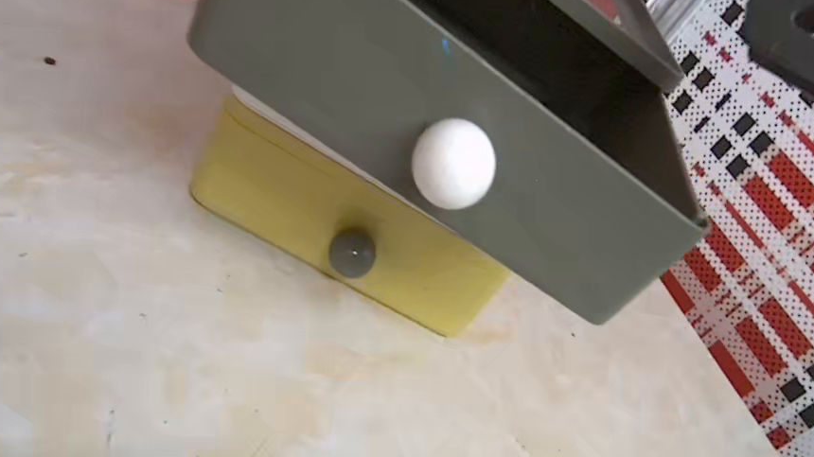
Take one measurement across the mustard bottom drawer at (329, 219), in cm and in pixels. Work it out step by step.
Physical size ≈ 19.3 cm
Edges: (209, 145), (478, 312)
Size in pixels = √((478 - 209)² + (312 - 145)²) = 317 px
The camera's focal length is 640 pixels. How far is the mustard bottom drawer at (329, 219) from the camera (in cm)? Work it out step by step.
Distance from the camera = focal length × physical size / size in pixels = 640 × 19.3 / 317 = 39.0 cm
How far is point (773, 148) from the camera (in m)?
0.716
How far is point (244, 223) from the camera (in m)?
0.392
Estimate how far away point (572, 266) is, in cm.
25.0
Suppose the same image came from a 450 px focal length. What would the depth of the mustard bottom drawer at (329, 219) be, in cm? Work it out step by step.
Distance from the camera = focal length × physical size / size in pixels = 450 × 19.3 / 317 = 27.4 cm
